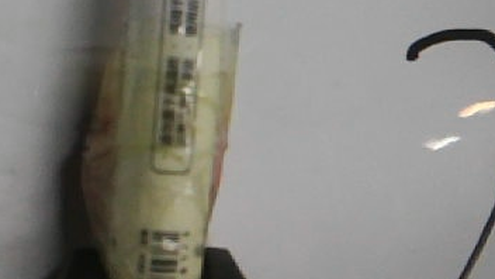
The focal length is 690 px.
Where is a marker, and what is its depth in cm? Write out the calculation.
Location: (156, 141)
Edges: (95, 121), (225, 134)
Apparent size = sqrt((225 - 95)**2 + (134 - 121)**2) = 131 px
Real size ~ 1.9 cm
Depth = focal length * real size / apparent size = 690 * 1.9 / 131 = 10.0 cm
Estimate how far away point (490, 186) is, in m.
0.171
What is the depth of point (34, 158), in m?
0.112
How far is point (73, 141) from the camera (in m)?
0.114
